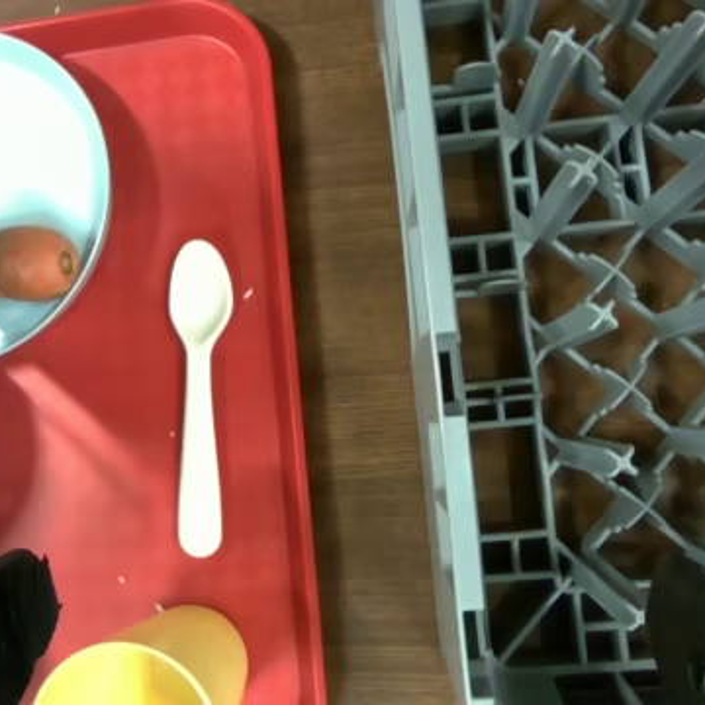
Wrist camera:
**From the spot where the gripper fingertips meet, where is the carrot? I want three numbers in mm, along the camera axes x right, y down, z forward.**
(-160, -77, 211)

